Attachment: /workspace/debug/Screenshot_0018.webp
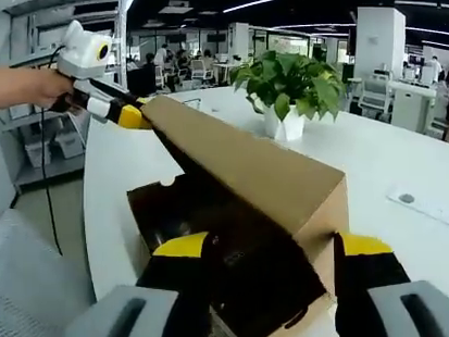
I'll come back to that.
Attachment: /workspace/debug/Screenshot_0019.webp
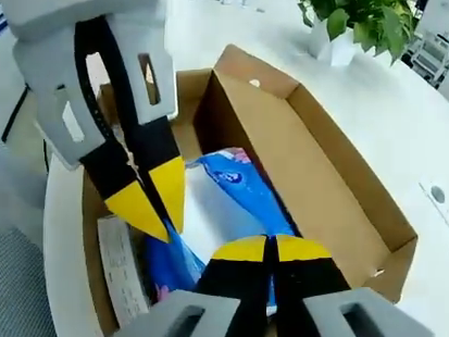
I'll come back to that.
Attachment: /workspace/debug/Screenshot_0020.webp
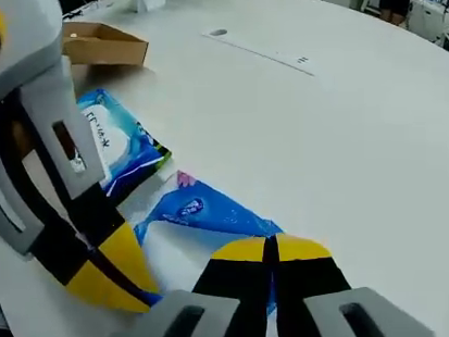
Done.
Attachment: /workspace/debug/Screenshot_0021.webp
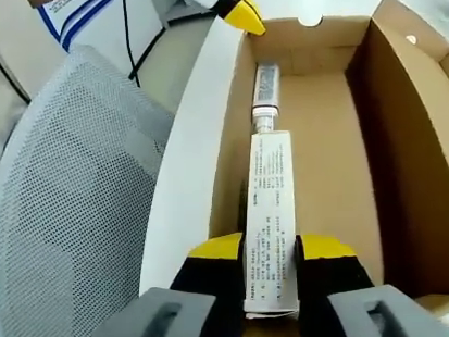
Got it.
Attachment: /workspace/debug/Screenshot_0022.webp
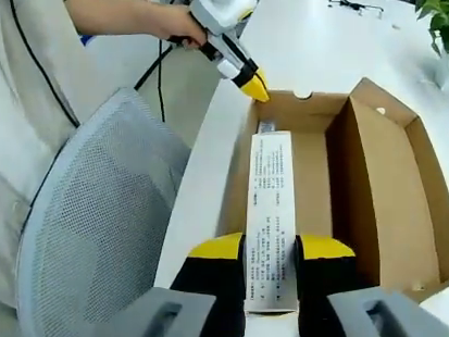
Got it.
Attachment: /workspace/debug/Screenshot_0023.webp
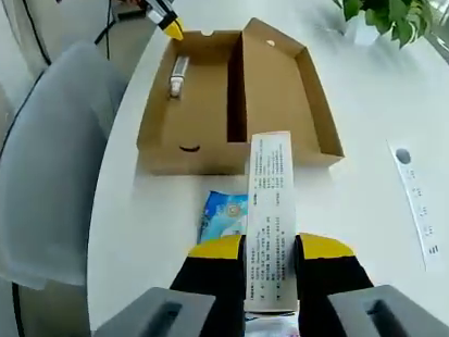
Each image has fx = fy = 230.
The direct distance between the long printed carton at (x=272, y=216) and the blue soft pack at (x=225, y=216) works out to 184 mm.
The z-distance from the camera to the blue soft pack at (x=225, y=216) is 301 mm.
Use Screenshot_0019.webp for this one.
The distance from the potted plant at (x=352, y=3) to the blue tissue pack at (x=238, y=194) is 500 mm.
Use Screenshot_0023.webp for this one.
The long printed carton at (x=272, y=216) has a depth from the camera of 123 mm.
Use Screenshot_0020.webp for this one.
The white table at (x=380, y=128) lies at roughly 237 mm from the camera.
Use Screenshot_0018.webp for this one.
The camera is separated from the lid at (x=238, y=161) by 134 mm.
